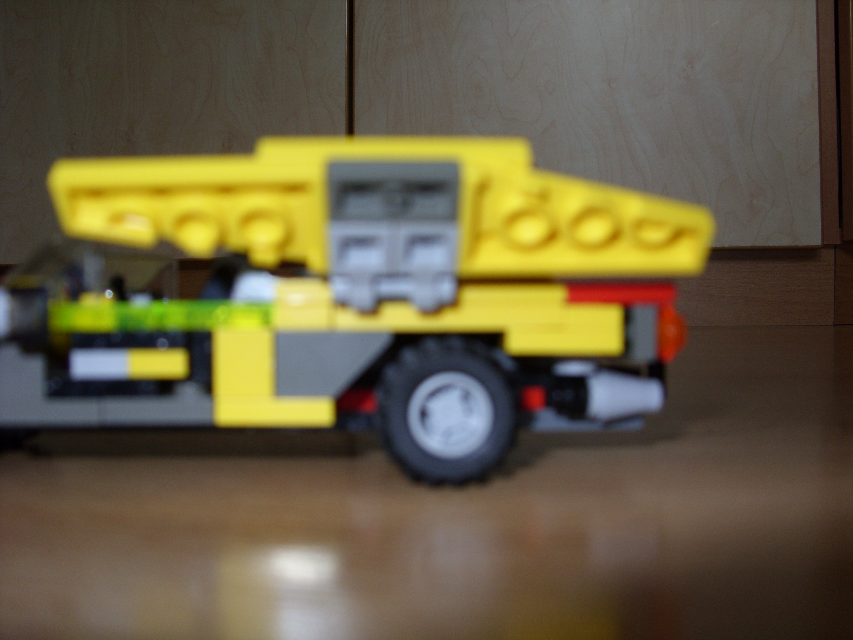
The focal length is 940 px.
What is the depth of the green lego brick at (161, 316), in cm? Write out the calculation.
Edge pixels: (49, 317), (272, 314)
Real span ≈ 3.2 cm
Apparent span = sqrt((272 - 49)^2 + (317 - 314)^2) = 223 px
Depth = focal length * real span / apparent span = 940 * 3.2 / 223 = 13.5 cm
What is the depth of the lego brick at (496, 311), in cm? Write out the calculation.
Edge pixels: (333, 318), (624, 318)
Real span ≈ 4.1 cm
Apparent span = 624 - 333 = 291 px
Depth = focal length * real span / apparent span = 940 * 4.1 / 291 = 13.2 cm
